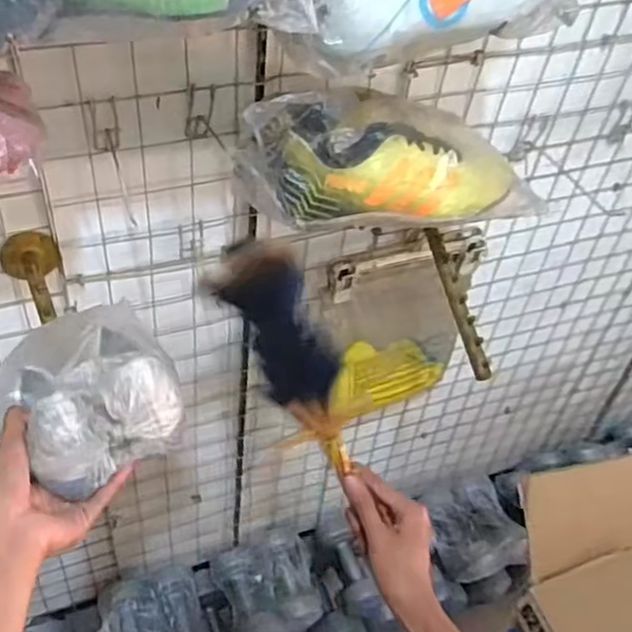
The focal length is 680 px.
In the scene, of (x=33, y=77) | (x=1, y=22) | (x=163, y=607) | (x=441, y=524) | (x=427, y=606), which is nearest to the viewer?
(x=1, y=22)

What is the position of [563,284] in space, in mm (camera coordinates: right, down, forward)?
(439, -58, 1291)

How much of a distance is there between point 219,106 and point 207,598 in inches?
41.15

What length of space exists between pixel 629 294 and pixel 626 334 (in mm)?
142

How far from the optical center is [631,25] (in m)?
0.932

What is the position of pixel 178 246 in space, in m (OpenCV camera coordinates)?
(-0.181, -0.090, 0.864)

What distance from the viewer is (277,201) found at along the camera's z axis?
26.91 inches

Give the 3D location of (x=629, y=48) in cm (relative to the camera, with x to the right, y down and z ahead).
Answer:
(41.2, -35.9, 95.9)

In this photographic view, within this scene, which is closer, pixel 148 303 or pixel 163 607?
pixel 148 303

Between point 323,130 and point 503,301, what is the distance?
72.6cm

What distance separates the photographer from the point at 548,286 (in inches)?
50.51

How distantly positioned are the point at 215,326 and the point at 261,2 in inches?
22.33

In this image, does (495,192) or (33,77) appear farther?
(495,192)

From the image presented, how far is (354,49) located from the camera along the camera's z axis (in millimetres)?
585

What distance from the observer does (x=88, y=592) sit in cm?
139.8

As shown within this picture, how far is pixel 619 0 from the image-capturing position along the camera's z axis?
89.7cm

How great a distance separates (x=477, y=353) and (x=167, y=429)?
402 millimetres

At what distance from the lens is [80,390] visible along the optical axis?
501 mm

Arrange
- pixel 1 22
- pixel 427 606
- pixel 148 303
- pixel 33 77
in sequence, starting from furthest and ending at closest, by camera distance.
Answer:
1. pixel 148 303
2. pixel 33 77
3. pixel 427 606
4. pixel 1 22

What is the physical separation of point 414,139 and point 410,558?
0.398 m

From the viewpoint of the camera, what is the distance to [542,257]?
121.5 cm

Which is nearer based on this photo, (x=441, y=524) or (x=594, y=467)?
(x=594, y=467)

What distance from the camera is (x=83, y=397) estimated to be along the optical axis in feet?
1.646
